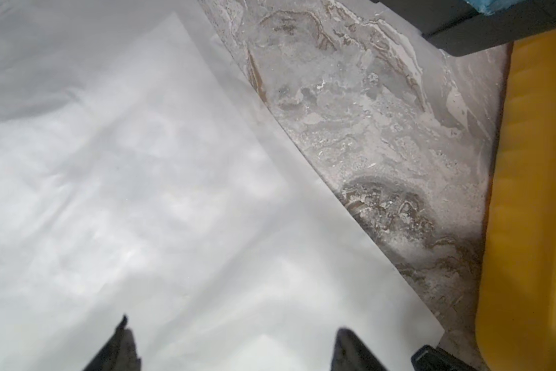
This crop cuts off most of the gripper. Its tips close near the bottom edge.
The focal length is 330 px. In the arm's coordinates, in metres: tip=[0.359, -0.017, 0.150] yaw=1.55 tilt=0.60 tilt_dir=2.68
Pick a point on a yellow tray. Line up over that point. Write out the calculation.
Yellow tray: at (528, 189)
Spot straight below the gripper: (181, 256)
Error right in the image ≈ 0.261 m
Error up in the image ≈ 0.039 m
Image right, in the arm's axes = (cos(yaw), sin(yaw)) = (cos(1.55), sin(1.55)) = (0.021, 1.000)
Image up, in the arm's axes = (-sin(yaw), cos(yaw)) = (-1.000, 0.021)
Move = error right × image right + error up × image up = 0.261 × (0.021, 1.000) + 0.039 × (-1.000, 0.021) = (-0.034, 0.262) m
Goal = tip + move = (0.359, -0.017) + (-0.034, 0.262) = (0.325, 0.245) m
Length of the move = √((-0.034)² + 0.262²) = 0.264 m
Already lined up (within 0.02 m)? 0.264 ≥ 0.02, so no
